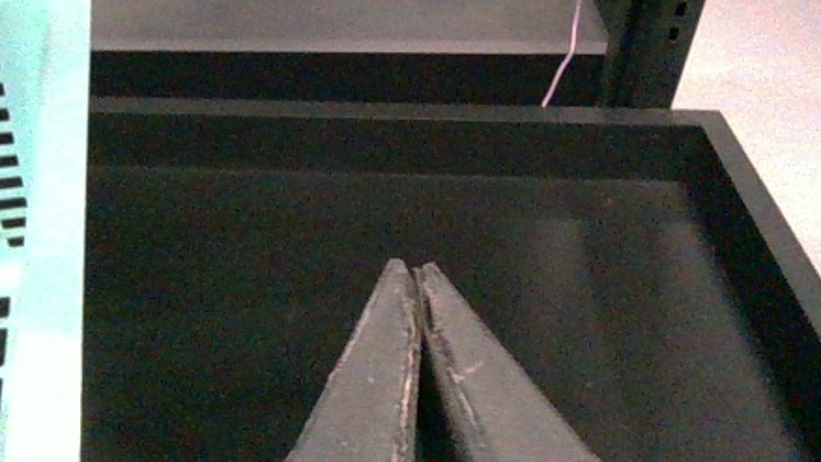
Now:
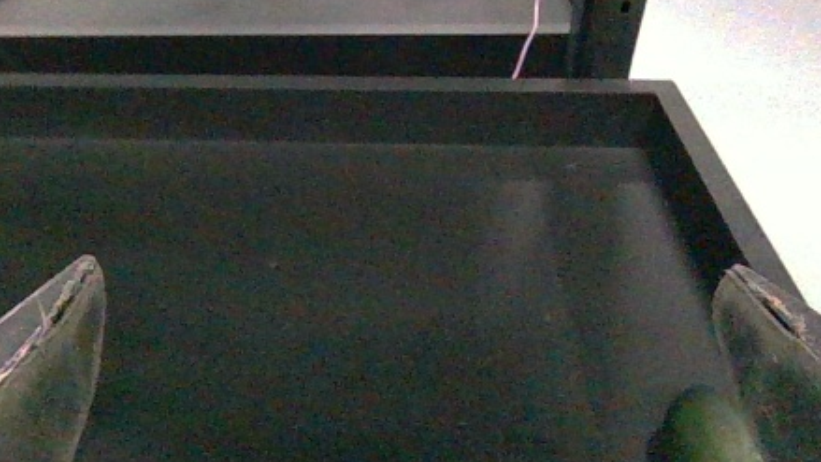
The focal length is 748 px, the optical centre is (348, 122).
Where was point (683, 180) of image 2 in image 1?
[735, 226]
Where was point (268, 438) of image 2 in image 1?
out of view
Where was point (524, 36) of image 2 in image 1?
[559, 57]
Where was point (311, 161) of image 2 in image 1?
[329, 194]
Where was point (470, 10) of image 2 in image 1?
[494, 19]
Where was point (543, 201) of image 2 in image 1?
[581, 244]
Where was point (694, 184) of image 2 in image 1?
[749, 233]
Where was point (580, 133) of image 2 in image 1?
[619, 166]
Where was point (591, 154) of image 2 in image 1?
[630, 188]
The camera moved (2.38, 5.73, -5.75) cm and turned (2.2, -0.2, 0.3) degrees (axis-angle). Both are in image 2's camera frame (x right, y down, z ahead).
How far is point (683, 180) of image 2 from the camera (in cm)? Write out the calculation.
In image 1: (735, 226)
Lens distortion: small
Without the rotation = (735, 226) rotated by (-2.2, 0.2, -0.3) degrees = (741, 254)
Parallax in y = 254 - 180 = 74 px
Pixels from centre = 254 - 122 = 132 px
Depth = (focal length * move down - pixels from centre * move ahead) / parallax = (748 * 5.73 - 132 * (-5.75)) / 74 = (4286.04 - (-759)) / 74 = 5045.04 / 74 = 68.2 cm
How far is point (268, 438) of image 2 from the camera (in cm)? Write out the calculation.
In image 1: out of view, so can't triangulate
Depth by eye ~ 51.1 cm
